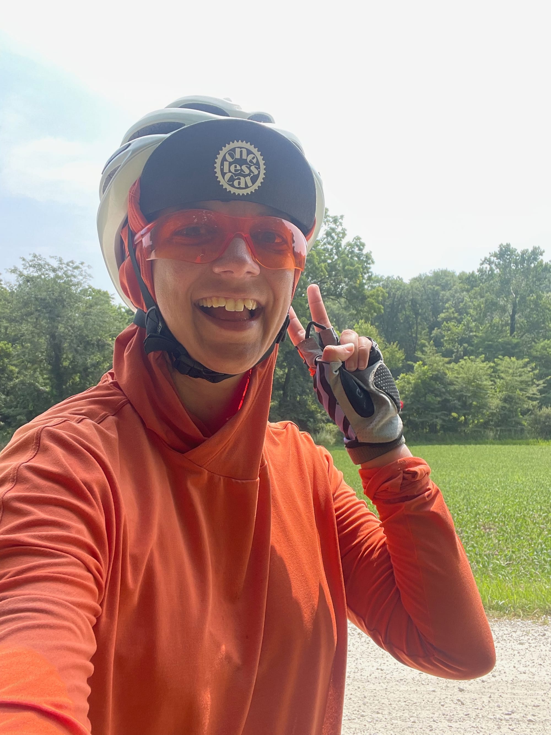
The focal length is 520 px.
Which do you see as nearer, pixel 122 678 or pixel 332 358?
pixel 122 678

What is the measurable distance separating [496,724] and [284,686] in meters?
2.33

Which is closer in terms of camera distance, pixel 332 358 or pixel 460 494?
pixel 332 358

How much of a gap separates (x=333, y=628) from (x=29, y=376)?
3604 centimetres

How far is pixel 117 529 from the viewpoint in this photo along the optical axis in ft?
3.43

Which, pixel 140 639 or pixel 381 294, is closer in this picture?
pixel 140 639

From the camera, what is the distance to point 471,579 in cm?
158

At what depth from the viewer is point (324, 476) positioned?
1.72 meters

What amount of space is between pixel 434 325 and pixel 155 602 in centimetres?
6557

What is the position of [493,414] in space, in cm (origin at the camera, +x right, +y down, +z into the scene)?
(1820, 393, 4353)

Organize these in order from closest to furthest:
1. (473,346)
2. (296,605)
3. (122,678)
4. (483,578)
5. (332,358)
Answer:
1. (122,678)
2. (296,605)
3. (332,358)
4. (483,578)
5. (473,346)

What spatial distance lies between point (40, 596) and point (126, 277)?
1.09m

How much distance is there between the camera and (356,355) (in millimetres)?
1763

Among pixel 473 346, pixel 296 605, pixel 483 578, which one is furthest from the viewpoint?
pixel 473 346

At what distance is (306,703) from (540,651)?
321 cm

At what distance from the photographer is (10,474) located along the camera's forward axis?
0.99m

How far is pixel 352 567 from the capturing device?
1679 mm

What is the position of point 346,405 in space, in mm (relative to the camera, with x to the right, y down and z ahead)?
(228, 123, 1686)

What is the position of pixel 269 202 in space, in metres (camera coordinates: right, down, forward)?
(-0.02, -0.47, 1.50)

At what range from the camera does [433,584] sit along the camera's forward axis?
59.5 inches

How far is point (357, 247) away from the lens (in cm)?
4088

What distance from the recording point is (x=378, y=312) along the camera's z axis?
136 ft

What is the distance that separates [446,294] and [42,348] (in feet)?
161
